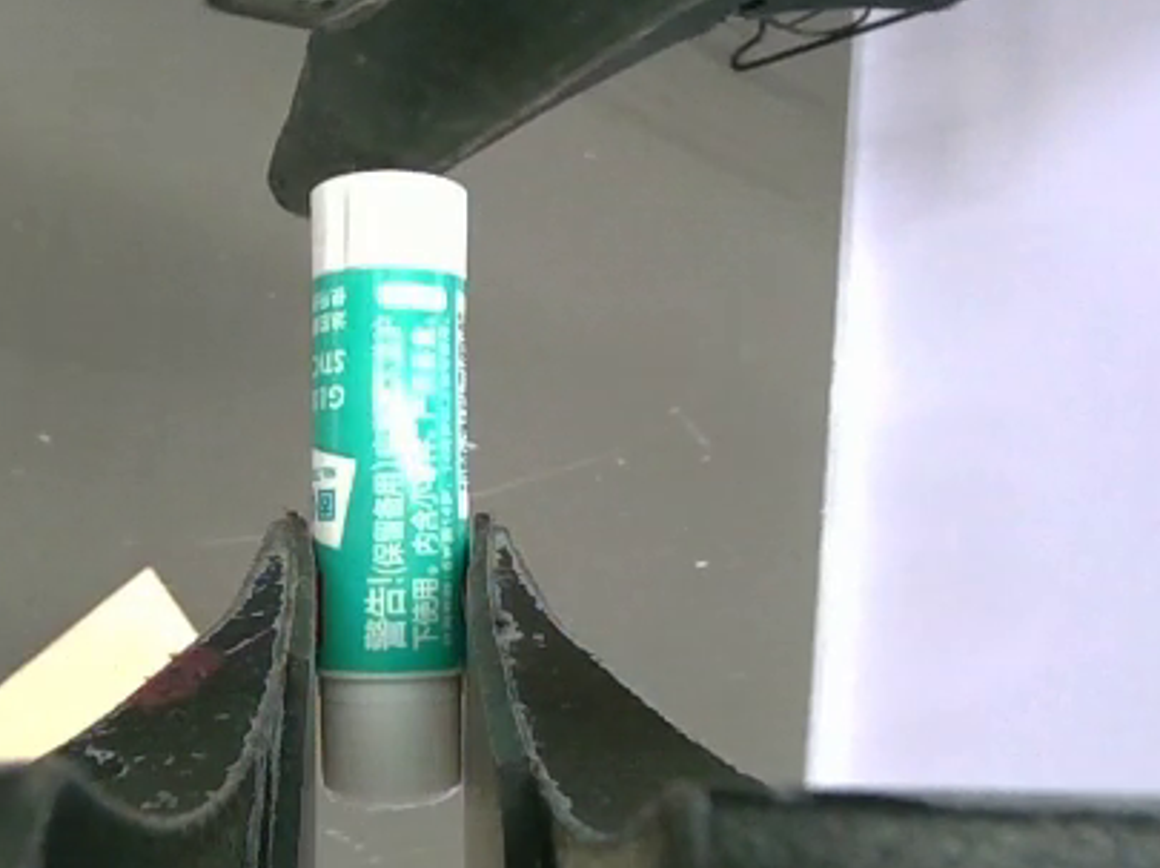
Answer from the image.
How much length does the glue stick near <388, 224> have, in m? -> That's around 0.073 m.
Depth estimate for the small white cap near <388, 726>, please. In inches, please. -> Close to 5.1 in.
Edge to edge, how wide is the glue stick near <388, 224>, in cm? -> 1.8 cm, roughly.
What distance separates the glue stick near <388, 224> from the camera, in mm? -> That's 131 mm.
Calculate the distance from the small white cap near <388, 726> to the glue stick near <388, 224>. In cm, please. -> Best guess: 5.8 cm.
